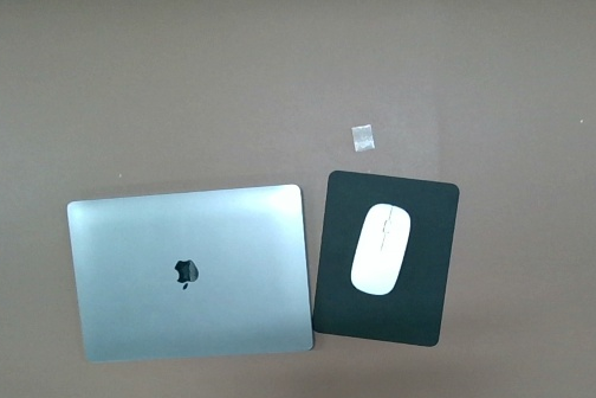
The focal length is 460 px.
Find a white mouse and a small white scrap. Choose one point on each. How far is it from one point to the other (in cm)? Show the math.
White mouse: pixel (380, 252), depth: about 57.1 cm
Small white scrap: pixel (363, 132), depth: about 56.5 cm
Difference across the image: about 15.0 cm
Depth difference = 57.1 - 56.5 = 0.6 cm
Total distance = sqrt(difference across the image^2 + depth difference^2) = sqrt(15.0^2 + 0.6^2) = 15.0 cm
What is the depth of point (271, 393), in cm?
60.3
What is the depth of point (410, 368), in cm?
59.0
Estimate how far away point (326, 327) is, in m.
0.590
